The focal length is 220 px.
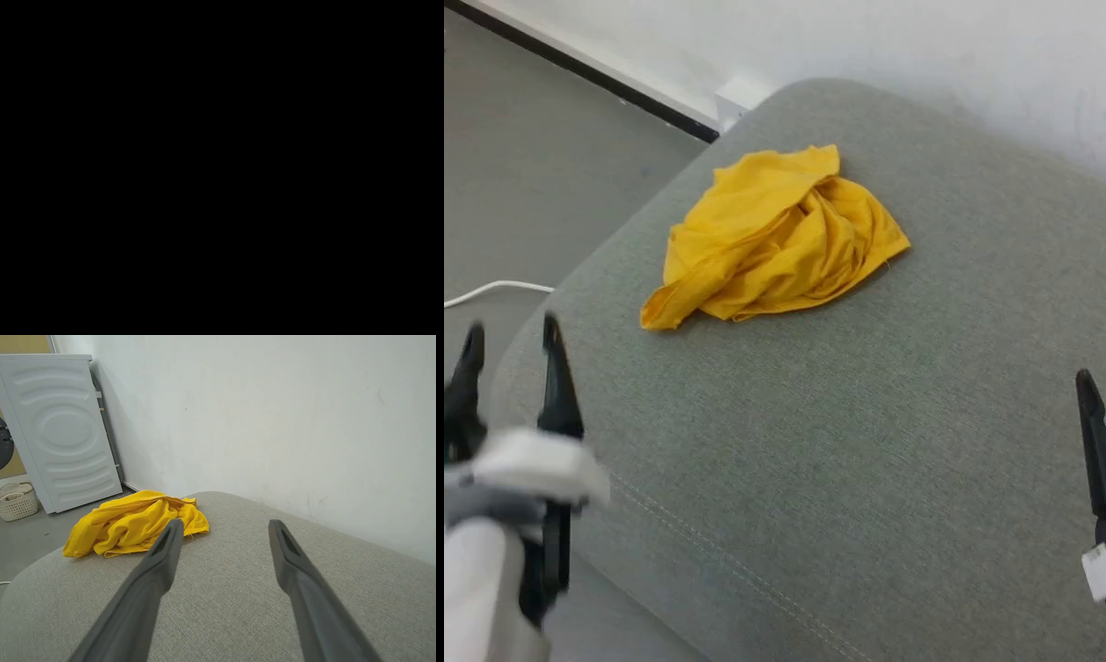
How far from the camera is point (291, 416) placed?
20.94 inches

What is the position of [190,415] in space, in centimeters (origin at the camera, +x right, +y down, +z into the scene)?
(-10.2, -30.8, 84.0)

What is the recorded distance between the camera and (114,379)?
1270 millimetres

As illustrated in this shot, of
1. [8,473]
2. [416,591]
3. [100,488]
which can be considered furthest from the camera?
[8,473]

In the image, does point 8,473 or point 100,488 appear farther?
point 8,473

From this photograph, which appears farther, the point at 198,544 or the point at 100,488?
the point at 100,488

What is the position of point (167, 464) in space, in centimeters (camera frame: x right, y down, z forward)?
(-25.0, -16.8, 112.3)

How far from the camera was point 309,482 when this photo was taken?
557mm

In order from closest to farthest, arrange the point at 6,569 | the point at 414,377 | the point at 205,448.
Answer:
the point at 414,377 → the point at 205,448 → the point at 6,569

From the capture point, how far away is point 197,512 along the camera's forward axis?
42.3cm

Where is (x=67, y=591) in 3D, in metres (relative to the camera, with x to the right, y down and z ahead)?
(-0.219, 0.135, 0.328)

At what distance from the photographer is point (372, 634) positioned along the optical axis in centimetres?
21.0

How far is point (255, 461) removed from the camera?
0.674 m

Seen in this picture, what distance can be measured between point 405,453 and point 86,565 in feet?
1.933

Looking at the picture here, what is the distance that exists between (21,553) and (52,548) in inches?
6.76

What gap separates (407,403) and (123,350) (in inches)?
46.89

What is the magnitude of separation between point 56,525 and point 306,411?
59.14 inches

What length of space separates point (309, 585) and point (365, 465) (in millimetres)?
469

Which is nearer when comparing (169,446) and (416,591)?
(416,591)

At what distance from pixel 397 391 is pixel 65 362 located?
1.599 metres

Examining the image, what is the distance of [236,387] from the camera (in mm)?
630

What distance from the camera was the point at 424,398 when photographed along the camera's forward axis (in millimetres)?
338

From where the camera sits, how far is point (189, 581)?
0.984 feet
